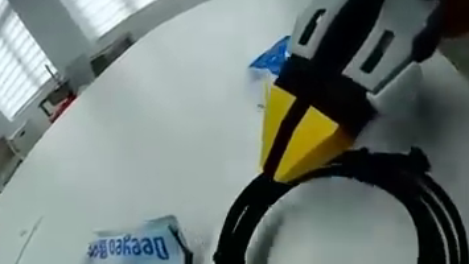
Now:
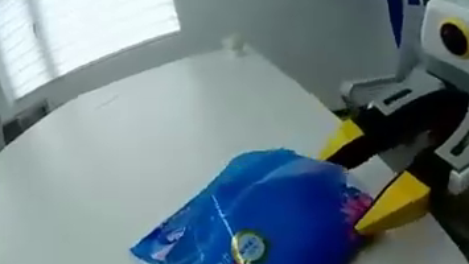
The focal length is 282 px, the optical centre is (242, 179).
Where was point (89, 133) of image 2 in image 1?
[187, 43]
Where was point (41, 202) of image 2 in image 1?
[157, 91]
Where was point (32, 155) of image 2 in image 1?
[134, 70]
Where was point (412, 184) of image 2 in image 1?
moved
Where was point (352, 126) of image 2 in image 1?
moved
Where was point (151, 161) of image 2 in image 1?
[249, 48]
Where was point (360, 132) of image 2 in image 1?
moved
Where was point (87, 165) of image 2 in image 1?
[194, 61]
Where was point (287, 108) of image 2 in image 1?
hidden
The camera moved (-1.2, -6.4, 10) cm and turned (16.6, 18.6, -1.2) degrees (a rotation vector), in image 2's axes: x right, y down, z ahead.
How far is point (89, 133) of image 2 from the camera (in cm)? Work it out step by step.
Match in image 1: (187, 43)
Lens distortion: too large to triangulate
Depth ≈ 57.1 cm
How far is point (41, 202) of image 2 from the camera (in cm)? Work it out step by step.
Match in image 1: (157, 91)
Lens distortion: too large to triangulate
Depth ≈ 33.2 cm
